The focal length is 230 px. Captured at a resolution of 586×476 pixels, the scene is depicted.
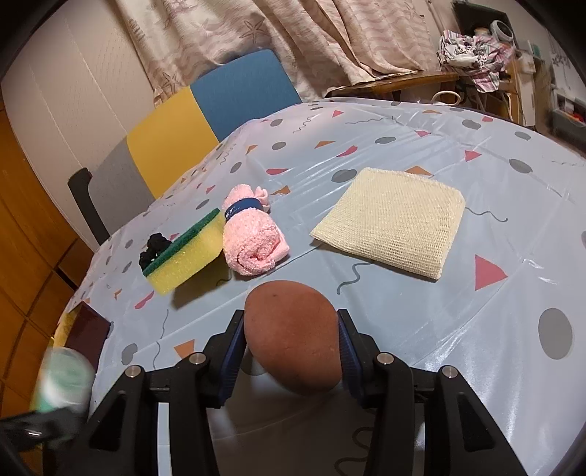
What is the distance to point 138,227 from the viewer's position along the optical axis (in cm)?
53.8

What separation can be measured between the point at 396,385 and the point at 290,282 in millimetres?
72

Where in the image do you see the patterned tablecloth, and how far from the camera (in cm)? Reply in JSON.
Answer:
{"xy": [476, 330], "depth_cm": 8.1}

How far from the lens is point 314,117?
400mm

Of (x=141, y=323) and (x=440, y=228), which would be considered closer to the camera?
(x=440, y=228)

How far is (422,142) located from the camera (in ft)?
0.743

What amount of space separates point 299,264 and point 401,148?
205mm

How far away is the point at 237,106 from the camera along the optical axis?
737 millimetres

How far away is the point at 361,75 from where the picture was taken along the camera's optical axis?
67.7cm

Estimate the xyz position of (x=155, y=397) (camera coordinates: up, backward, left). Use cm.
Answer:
(-5.3, -6.1, 5.1)

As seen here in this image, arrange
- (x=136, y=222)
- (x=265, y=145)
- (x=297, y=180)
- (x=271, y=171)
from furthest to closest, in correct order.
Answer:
(x=136, y=222) → (x=265, y=145) → (x=271, y=171) → (x=297, y=180)

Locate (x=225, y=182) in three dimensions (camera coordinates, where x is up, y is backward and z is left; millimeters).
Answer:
(141, -404, 127)

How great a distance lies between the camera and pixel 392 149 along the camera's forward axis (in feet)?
0.791

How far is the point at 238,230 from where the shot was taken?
180mm

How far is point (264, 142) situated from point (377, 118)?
0.222 meters

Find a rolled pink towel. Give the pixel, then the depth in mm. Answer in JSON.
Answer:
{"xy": [253, 238], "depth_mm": 171}

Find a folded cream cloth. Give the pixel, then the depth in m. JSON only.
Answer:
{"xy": [392, 220], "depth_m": 0.140}

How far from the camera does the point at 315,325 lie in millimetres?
97

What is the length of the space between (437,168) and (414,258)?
0.135m

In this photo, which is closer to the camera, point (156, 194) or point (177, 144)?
point (177, 144)
